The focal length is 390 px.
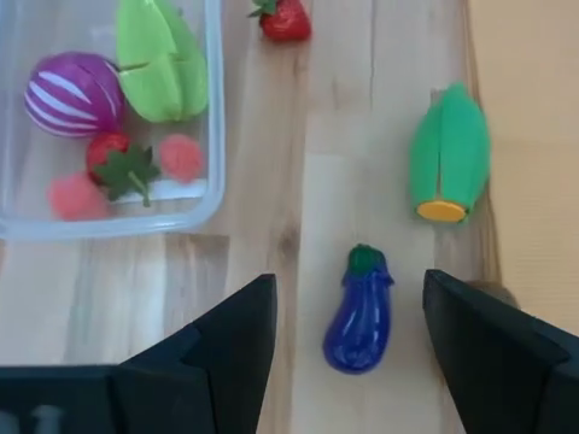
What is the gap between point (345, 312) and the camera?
214mm

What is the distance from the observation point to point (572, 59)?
27.4cm

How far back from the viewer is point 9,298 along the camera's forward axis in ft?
0.766

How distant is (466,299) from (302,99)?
214 mm

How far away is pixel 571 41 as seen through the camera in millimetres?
277

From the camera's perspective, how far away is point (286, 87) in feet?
0.891

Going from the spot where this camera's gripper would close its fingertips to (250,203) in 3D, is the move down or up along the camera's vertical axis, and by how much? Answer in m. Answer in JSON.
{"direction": "up", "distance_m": 0.029}

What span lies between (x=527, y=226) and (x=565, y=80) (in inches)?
4.63

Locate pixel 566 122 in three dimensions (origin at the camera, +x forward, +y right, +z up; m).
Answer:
(0.261, 0.195, 0.067)

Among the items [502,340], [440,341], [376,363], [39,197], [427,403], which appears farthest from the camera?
[39,197]

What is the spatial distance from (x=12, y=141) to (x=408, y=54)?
0.256 metres

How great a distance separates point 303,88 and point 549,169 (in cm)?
17.6

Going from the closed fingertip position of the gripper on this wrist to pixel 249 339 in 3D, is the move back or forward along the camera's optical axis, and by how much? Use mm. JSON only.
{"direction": "back", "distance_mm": 32}

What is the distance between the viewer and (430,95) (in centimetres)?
27.5

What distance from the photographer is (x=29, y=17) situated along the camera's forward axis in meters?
0.256

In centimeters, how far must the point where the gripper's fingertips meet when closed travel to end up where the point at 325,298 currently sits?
13.4

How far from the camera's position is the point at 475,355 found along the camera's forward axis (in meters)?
0.076

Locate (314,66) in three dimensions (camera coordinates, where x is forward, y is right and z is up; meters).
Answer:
(0.276, 0.018, 0.106)

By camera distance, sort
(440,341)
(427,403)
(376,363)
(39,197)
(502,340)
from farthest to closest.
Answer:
(39,197) > (427,403) > (376,363) > (440,341) > (502,340)

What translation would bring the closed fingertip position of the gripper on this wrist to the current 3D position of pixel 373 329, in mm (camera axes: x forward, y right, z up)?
(98, 29, -40)

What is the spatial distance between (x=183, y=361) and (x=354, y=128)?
0.230m

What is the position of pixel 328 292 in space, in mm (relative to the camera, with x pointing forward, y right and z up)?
(241, 25, -47)

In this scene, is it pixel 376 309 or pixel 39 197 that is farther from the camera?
pixel 39 197

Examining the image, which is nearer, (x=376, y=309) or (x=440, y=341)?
(x=440, y=341)

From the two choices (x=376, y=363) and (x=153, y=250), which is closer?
(x=376, y=363)

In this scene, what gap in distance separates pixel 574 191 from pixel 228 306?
10.50 inches

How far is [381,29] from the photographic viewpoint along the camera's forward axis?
0.286 meters
